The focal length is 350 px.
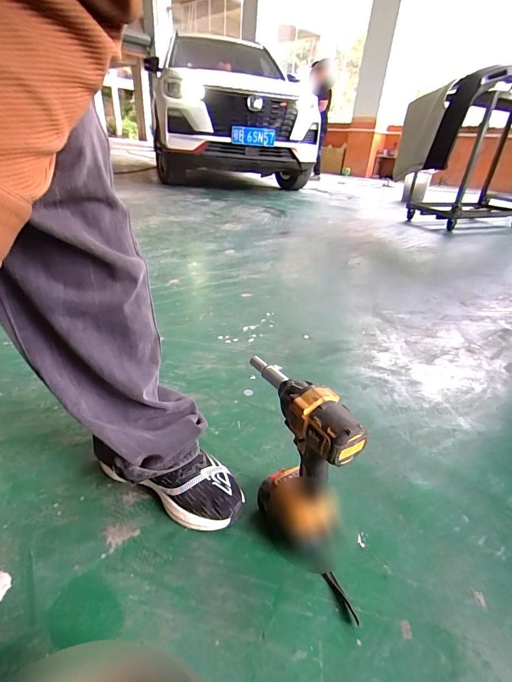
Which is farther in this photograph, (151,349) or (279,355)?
(279,355)

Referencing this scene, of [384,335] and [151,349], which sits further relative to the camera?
[384,335]

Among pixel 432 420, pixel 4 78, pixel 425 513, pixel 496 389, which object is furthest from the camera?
pixel 496 389

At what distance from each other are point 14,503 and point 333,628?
508 mm

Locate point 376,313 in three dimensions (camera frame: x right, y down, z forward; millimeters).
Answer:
(457, -100, 1335)

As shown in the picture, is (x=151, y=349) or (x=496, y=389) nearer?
(x=151, y=349)

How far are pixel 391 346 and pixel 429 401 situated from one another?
295 millimetres

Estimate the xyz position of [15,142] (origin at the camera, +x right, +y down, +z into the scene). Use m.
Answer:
(-0.162, -0.133, 0.251)

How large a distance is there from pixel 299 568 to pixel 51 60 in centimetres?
60.1

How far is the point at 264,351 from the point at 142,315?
60.4 centimetres

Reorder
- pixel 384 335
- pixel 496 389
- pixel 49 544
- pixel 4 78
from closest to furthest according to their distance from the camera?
pixel 4 78 → pixel 49 544 → pixel 496 389 → pixel 384 335

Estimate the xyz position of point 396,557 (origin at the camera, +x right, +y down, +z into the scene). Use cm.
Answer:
(20.8, 32.1, 49.4)

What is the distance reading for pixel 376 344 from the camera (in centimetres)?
112.4

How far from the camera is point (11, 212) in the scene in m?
0.256

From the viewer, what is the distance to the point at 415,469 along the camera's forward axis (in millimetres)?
660

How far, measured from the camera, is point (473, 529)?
1.780 feet

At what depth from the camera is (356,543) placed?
1.726 feet

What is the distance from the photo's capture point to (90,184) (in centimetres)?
36.3

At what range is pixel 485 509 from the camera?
591 millimetres

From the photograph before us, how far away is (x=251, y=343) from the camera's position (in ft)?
3.613

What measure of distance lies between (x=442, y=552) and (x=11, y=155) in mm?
682

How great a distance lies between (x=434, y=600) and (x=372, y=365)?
63.3 cm

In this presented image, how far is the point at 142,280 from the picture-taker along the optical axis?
1.498 feet
